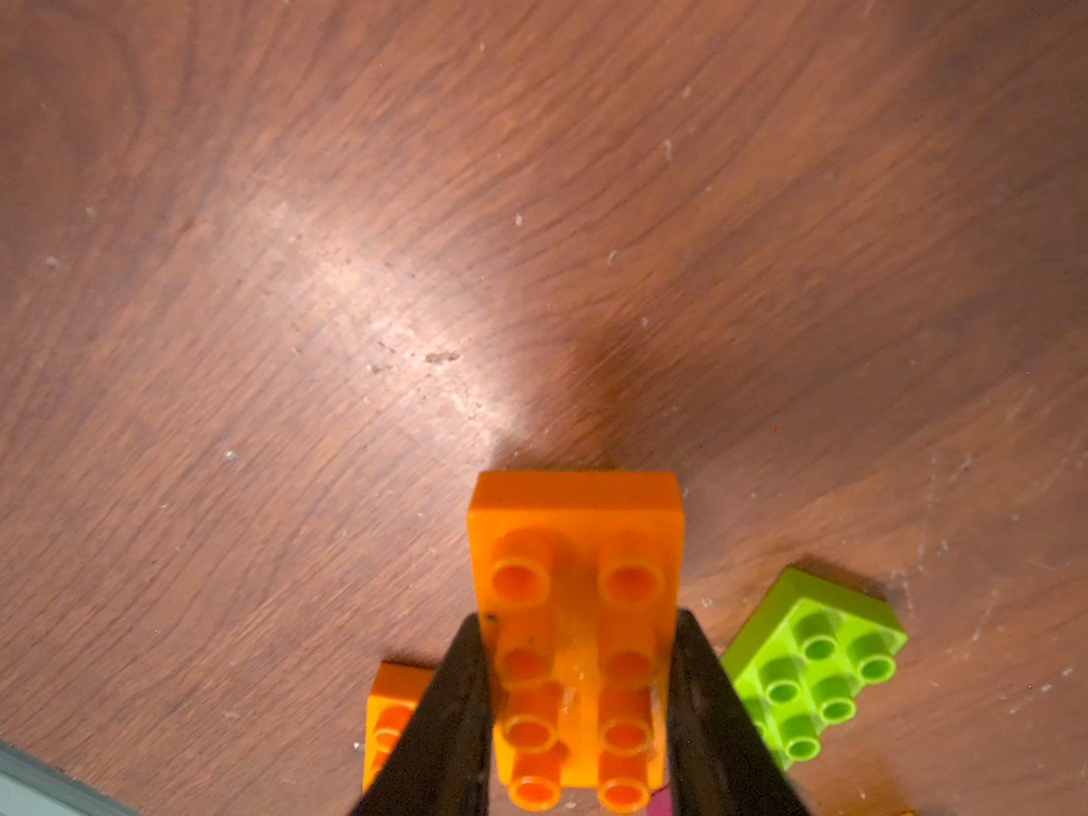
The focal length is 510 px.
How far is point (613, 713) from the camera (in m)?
0.085
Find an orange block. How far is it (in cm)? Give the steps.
Pixel: (576, 541)
Endpoints: (484, 642), (671, 642)
Size in pixels = 671 - 484 = 187 px
True size ≈ 3.1 cm
Depth = focal length * true size / size in pixels = 510 * 3.1 / 187 = 8.5 cm
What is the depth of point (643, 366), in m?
0.108
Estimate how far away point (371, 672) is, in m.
0.146
